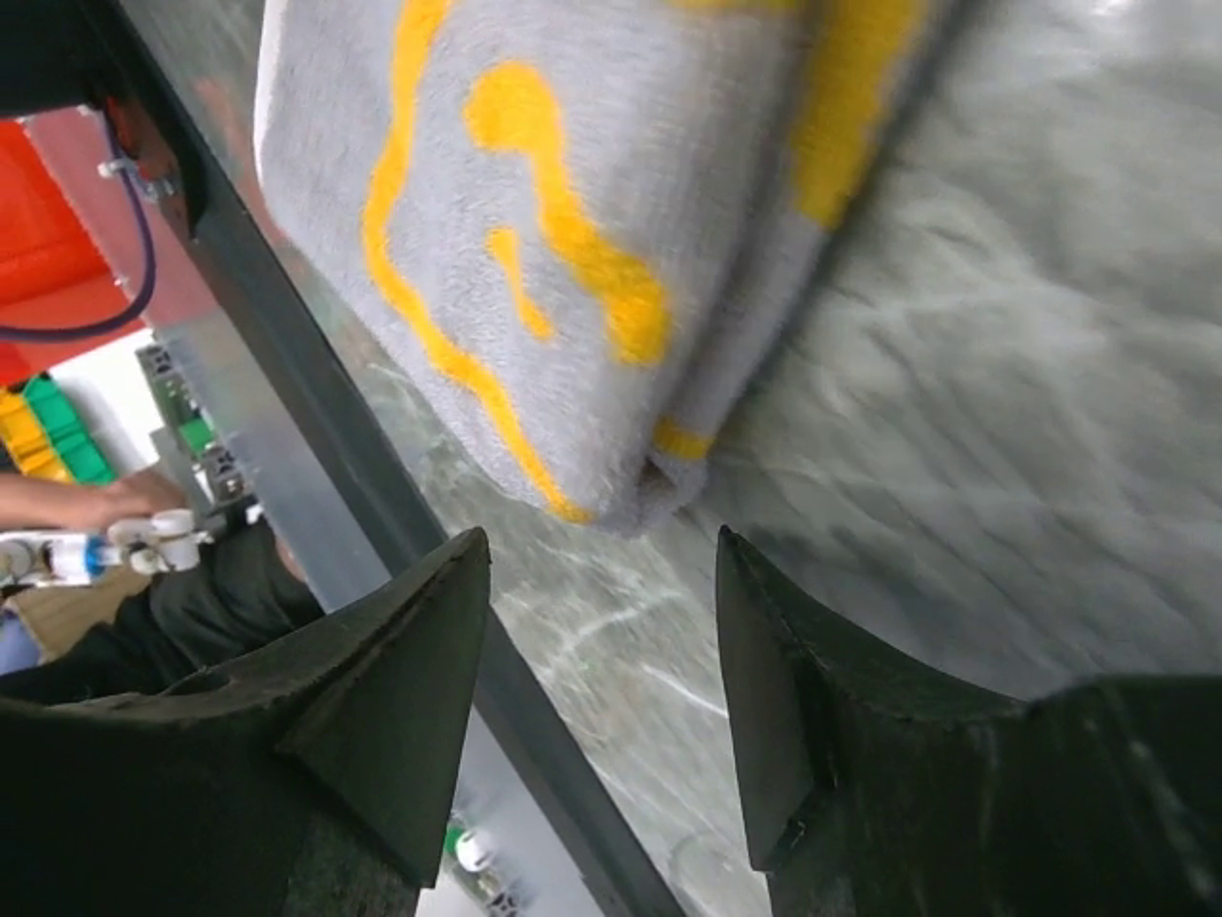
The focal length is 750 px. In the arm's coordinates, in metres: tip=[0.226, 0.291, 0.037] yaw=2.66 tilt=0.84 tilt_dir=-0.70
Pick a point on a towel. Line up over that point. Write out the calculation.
Towel: pixel (575, 205)
Where the gripper would land: (684, 492)
Offset right in the image ≈ 0.007 m, after correcting for the viewing angle (in raw pixels, the point is left of the landing spot)
Offset up in the image ≈ 0.073 m
Image right, in the arm's axes = (cos(yaw), sin(yaw)) = (cos(2.66), sin(2.66)) = (-0.886, 0.463)
Image up, in the arm's axes = (-sin(yaw), cos(yaw)) = (-0.463, -0.886)
Move = offset right × image right + offset up × image up = 0.007 × (-0.886, 0.463) + 0.073 × (-0.463, -0.886) = (-0.040, -0.061) m
New position = tip + move = (0.226, 0.291) + (-0.040, -0.061) = (0.186, 0.230) m
Length of the move = √((-0.040)² + (-0.061)²) = 0.073 m
Already lined up (within 0.02 m)? 0.073 ≥ 0.02, so no
